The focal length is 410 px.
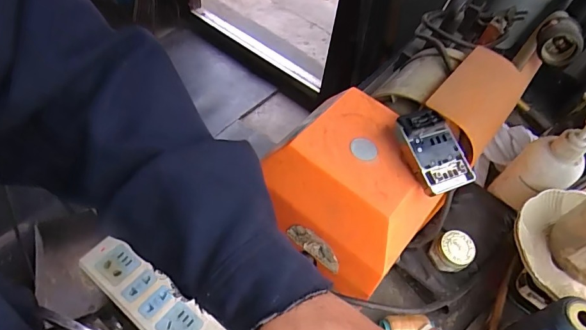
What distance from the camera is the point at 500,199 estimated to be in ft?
1.668

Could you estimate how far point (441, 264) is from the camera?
441mm

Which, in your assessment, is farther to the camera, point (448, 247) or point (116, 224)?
point (448, 247)

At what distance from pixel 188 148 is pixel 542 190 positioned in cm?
39.8

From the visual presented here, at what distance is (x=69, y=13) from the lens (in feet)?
0.825

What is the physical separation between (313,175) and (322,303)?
0.438ft

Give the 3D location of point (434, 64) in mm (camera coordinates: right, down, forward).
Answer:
(143, -102, 422)

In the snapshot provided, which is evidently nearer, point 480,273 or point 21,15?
point 21,15

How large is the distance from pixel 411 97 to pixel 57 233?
3.471 ft

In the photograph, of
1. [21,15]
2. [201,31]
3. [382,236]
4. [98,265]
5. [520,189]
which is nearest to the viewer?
[21,15]

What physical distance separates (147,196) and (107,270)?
0.628 feet

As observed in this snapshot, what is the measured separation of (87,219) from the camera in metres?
1.084

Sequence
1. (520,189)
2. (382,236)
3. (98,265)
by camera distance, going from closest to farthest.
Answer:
(382,236) → (98,265) → (520,189)

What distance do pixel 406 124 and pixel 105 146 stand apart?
235 millimetres

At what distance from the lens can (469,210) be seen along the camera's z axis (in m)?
0.496

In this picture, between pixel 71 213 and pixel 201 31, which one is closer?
pixel 71 213

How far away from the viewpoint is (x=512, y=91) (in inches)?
16.69

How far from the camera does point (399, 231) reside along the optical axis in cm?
33.8

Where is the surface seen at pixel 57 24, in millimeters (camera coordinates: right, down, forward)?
(-140, -83, 242)

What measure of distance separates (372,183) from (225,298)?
0.164 metres

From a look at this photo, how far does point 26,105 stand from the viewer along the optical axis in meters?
0.240

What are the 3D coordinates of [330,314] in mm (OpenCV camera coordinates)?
(20, 79, 220)

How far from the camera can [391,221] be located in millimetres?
328
